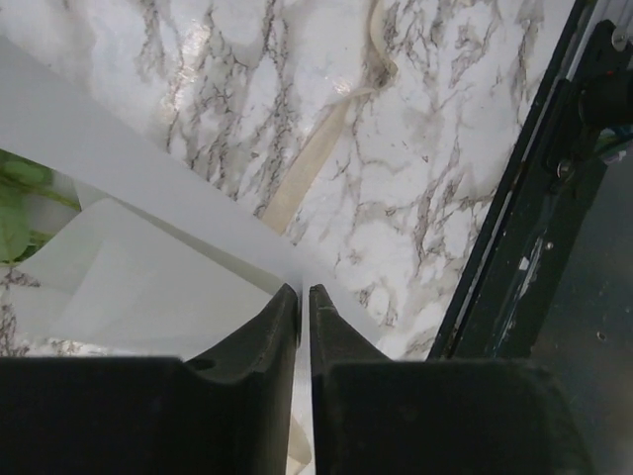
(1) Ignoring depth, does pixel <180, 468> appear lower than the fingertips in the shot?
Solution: yes
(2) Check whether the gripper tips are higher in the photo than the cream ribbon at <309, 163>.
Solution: no
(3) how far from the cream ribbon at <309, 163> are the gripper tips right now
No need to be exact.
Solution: 9 inches
